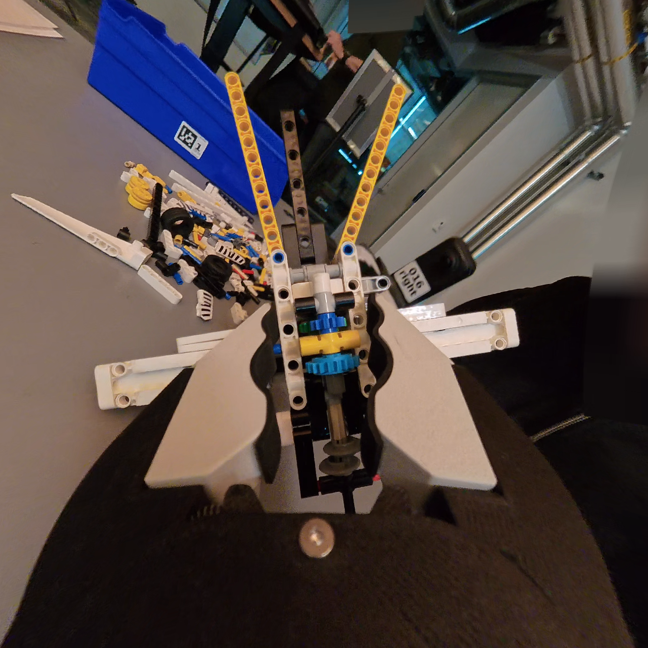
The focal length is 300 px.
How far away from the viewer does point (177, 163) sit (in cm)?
44.7

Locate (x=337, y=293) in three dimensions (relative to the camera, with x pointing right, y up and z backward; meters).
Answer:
(0.006, 0.013, -0.132)

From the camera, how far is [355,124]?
1.351 metres

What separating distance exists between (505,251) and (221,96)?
3118 mm

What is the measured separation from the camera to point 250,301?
337 mm

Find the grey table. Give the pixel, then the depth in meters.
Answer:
(43,325), 0.167 meters

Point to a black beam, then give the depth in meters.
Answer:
(295, 171), 0.156 meters

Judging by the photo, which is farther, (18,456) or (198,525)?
(18,456)

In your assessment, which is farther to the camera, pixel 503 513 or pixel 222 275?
pixel 222 275

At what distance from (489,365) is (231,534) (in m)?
0.375

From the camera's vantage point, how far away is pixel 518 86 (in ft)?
9.710

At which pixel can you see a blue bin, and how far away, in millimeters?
(166, 90), 414 millimeters

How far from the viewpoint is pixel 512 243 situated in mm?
2965

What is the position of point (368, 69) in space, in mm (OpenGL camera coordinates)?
(185, 1040, -1268)

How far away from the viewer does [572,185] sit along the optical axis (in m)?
2.741

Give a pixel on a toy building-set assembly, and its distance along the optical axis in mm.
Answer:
[326,342], 128 mm

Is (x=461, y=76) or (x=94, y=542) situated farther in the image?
(x=461, y=76)

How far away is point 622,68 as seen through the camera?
2.136m

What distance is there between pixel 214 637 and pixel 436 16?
494.6 cm

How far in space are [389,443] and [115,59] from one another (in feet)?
1.851

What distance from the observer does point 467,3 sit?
3.160 metres
